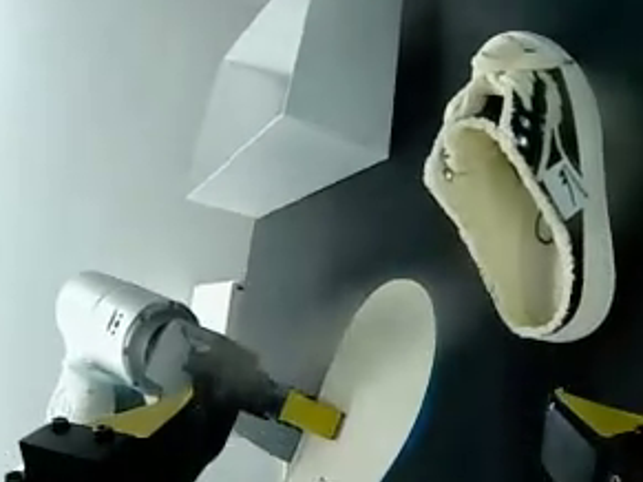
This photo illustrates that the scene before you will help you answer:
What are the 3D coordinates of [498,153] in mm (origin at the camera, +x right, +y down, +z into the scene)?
(124, -62, 309)

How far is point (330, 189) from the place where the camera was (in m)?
0.64

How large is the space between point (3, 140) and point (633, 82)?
1.73 m

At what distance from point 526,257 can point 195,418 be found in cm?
27.1

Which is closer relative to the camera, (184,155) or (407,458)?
(407,458)

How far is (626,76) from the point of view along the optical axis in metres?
0.28

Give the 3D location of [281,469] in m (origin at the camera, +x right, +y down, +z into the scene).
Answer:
(-0.182, 0.926, 1.733)

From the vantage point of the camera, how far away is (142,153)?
159.5 centimetres

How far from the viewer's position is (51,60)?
4.689 ft

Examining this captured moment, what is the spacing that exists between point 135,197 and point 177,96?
43.2 cm

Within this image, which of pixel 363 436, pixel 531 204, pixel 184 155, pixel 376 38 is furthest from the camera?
pixel 184 155

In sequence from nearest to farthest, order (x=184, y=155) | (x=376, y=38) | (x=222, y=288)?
1. (x=376, y=38)
2. (x=222, y=288)
3. (x=184, y=155)

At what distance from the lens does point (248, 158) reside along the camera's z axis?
0.58m

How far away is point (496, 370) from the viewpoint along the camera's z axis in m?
0.34

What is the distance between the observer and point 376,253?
514 mm

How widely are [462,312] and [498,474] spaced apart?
143 mm

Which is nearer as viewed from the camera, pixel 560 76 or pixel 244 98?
pixel 560 76

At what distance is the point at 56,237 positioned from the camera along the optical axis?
1.41 metres

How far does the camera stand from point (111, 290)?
0.45 meters

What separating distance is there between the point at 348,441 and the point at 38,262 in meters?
1.45

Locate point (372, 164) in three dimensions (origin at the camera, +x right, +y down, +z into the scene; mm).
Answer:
(61, -93, 563)

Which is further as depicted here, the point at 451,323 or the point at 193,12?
the point at 193,12

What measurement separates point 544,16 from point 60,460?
469mm
